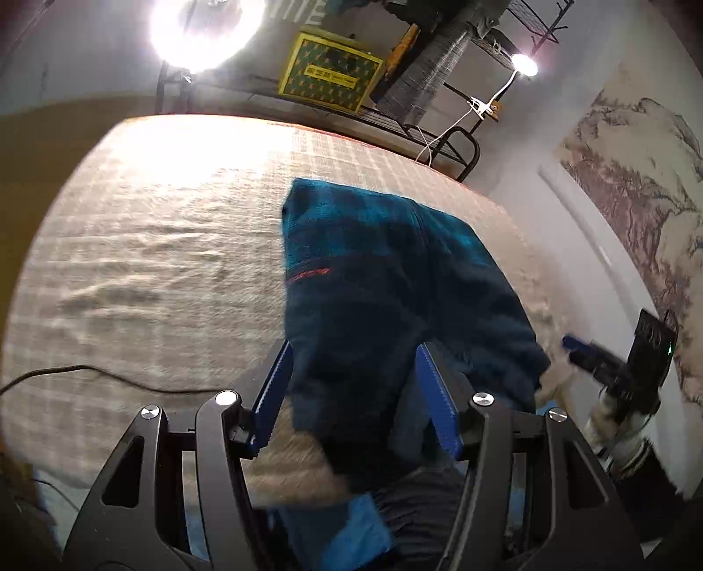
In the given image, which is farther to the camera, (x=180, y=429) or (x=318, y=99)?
(x=318, y=99)

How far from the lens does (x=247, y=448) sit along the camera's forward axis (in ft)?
0.20

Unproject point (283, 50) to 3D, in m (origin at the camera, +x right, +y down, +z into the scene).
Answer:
(-0.273, -0.899, 0.755)

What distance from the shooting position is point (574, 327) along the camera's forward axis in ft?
2.91

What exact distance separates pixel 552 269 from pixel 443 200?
0.90m

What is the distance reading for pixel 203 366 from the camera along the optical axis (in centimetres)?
17.1

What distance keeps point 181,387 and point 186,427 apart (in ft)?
0.40

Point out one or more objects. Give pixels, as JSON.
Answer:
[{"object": "dark blue fleece garment", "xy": [387, 281]}]

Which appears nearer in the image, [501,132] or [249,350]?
[249,350]

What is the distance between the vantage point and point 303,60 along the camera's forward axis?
0.72m

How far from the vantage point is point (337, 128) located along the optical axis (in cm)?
126.2

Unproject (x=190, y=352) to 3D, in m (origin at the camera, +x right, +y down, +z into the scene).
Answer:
(-0.121, 0.055, 0.172)

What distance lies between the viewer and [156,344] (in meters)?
0.16

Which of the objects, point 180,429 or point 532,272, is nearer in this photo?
point 180,429

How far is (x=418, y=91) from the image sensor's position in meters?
0.77

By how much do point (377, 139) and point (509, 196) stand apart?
2.711 feet

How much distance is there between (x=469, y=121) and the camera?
1306 millimetres

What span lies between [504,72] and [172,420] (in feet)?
5.63
